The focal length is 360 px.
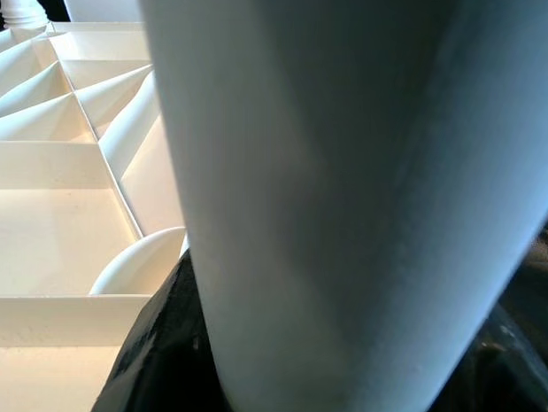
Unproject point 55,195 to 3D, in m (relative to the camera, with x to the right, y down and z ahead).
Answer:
(-0.141, -0.007, 0.231)

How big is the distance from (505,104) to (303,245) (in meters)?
0.031

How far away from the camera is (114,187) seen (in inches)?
9.02

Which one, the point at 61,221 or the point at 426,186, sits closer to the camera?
the point at 426,186

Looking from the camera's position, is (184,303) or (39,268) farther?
(39,268)

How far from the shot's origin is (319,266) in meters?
0.053

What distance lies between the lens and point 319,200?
4.9 centimetres

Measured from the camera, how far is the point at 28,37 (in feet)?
1.369

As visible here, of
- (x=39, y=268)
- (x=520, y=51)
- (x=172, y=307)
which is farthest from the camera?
(x=39, y=268)

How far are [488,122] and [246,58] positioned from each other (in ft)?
0.101

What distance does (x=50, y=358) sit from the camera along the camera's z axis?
0.136 metres

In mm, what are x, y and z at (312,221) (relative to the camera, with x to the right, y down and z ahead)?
(5, 2, 50)

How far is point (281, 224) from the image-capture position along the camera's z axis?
5.2 centimetres

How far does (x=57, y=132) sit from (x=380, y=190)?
321mm

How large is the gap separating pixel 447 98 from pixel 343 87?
12 mm

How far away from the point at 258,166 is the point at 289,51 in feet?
0.050

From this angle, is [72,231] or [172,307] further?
[72,231]

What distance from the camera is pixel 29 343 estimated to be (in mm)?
143

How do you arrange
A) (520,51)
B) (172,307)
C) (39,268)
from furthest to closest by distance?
(39,268) > (172,307) > (520,51)

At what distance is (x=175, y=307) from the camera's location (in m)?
0.061

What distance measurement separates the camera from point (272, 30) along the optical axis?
0.042 meters

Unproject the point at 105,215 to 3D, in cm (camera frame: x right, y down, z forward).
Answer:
(-9.9, 0.6, 21.1)
